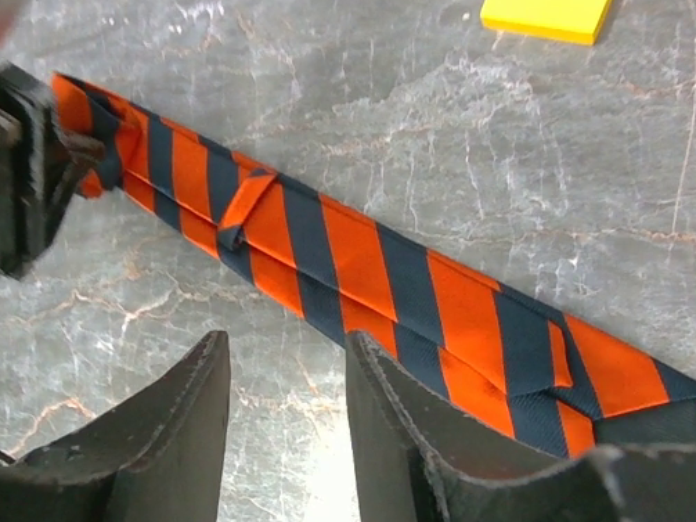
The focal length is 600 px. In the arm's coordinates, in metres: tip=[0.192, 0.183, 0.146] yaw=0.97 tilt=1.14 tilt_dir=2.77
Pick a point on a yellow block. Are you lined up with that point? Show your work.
Yellow block: at (547, 2)
Going straight down, the gripper lands at: (426, 366)
Gap right in the image ≈ 0.064 m
Gap up in the image ≈ 0.153 m
Image right, in the arm's axes = (cos(yaw), sin(yaw)) = (cos(0.97), sin(0.97)) = (0.565, 0.825)
Image up, in the arm's axes = (-sin(yaw), cos(yaw)) = (-0.825, 0.565)
Move = gap right × image right + gap up × image up = 0.064 × (0.565, 0.825) + 0.153 × (-0.825, 0.565) = (-0.090, 0.139) m
Goal = tip + move = (0.192, 0.183) + (-0.090, 0.139) = (0.102, 0.322) m
Distance to move = √((-0.090)² + 0.139²) = 0.166 m
Lined up (within 0.02 m)? 0.166 ≥ 0.02, so no
